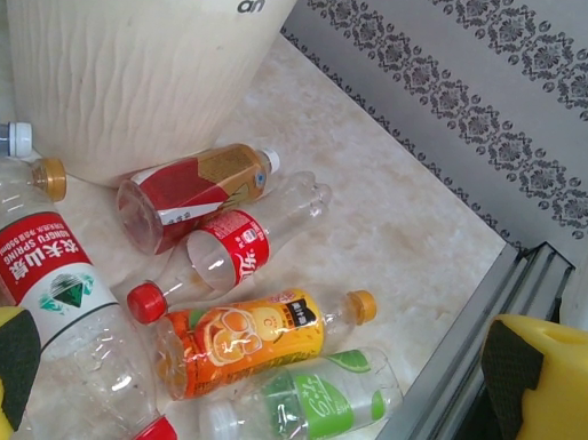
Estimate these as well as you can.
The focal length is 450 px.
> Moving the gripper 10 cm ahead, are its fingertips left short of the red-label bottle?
yes
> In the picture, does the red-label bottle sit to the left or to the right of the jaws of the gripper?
left
